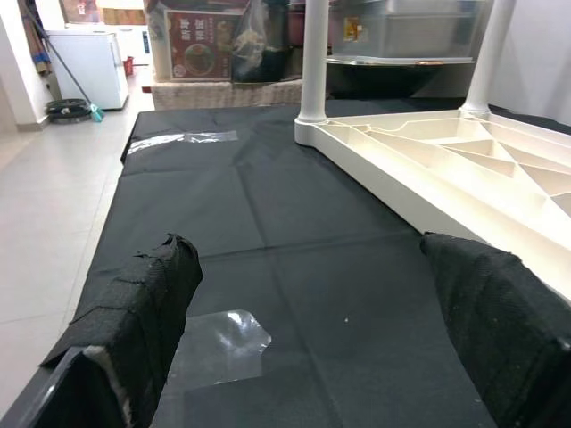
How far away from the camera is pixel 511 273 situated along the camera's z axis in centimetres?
7.3

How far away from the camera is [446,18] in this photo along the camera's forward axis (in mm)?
870

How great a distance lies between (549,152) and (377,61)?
1.511 feet

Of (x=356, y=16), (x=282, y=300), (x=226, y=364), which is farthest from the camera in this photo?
(x=356, y=16)

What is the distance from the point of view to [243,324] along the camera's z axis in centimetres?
24.9

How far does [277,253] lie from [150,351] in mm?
249

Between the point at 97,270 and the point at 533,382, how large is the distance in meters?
0.31

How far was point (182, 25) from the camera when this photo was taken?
42.16 inches

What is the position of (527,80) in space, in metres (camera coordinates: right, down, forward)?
(0.545, -0.314, 0.840)

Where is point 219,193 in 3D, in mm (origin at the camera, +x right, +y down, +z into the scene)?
(-83, -26, 424)

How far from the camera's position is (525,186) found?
0.37 m

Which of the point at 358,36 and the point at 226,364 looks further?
the point at 358,36

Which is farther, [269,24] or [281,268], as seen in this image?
[269,24]

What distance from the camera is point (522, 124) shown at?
62.9cm

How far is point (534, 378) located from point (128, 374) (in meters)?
0.07

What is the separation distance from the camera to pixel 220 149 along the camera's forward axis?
1.828ft

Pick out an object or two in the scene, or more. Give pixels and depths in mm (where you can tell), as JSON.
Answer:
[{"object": "clear plastic bag", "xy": [219, 342]}, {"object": "black tablecloth", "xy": [268, 224], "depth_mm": 366}]

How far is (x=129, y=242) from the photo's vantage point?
1.097 feet
